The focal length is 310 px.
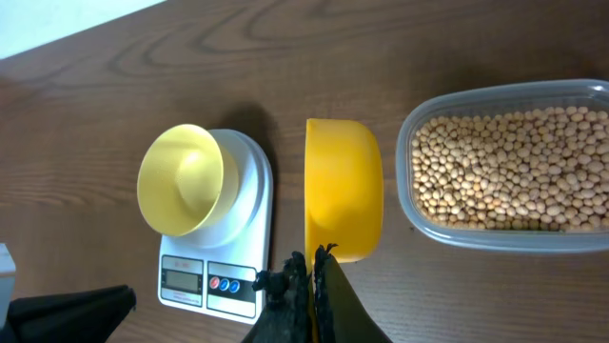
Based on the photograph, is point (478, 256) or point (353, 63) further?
point (353, 63)

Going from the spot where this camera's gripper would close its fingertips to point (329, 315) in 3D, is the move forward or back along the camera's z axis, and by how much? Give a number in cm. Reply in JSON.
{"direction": "back", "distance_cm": 3.3}

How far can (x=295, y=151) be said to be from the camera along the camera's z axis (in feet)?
1.217

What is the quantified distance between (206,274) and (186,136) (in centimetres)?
16.3

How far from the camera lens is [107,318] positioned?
253 millimetres

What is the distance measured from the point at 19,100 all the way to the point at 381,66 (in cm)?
77.5

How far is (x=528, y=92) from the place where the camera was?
0.228 m

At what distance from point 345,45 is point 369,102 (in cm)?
8.3

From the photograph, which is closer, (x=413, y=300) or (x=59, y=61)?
(x=413, y=300)

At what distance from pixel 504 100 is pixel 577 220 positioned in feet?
0.321

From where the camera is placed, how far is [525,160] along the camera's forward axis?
237 mm

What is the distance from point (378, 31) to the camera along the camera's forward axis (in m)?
0.361

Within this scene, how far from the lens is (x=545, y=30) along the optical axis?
0.293m

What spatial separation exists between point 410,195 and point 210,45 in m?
0.377

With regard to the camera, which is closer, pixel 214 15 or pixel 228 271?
pixel 228 271

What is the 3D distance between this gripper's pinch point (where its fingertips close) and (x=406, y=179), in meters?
0.174

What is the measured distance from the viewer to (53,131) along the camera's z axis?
0.588 metres

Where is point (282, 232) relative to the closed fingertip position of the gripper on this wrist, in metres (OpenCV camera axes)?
(-0.022, 0.037, 0.262)

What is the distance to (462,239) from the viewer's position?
222 mm

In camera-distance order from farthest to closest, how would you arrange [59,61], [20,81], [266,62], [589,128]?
[20,81]
[59,61]
[266,62]
[589,128]

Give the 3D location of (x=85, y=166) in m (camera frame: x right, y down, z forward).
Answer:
(-0.373, -0.006, 0.527)

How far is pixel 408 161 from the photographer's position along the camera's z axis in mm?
252

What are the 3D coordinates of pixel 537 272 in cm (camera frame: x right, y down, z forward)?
(19.9, 8.6, 25.8)

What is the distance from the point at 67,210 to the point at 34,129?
227 millimetres

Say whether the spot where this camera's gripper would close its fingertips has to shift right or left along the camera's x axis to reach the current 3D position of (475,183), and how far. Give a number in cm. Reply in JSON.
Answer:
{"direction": "right", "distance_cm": 13.8}

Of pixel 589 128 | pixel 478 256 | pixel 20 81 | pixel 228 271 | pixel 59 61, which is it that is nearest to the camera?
pixel 589 128

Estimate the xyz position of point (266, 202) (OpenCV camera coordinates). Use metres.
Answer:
(-0.039, 0.037, 0.348)
